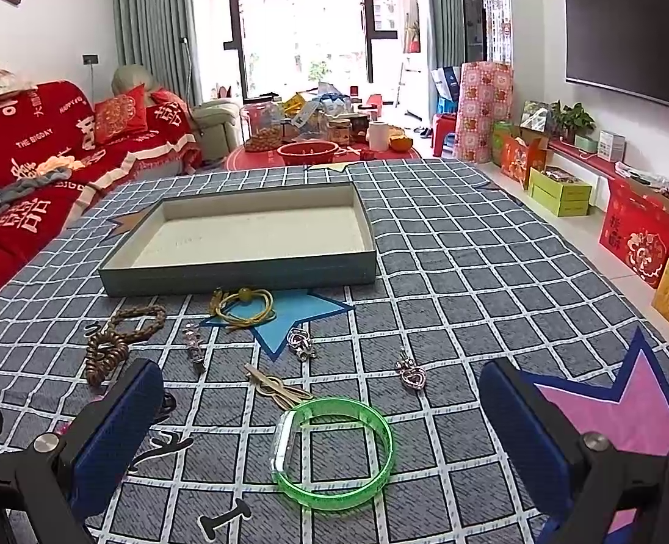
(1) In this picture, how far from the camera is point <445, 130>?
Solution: That's 2.78 m.
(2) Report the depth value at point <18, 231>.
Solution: That's 0.86 m.
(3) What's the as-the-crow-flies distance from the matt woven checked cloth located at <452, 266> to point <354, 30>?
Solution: 4.83 m
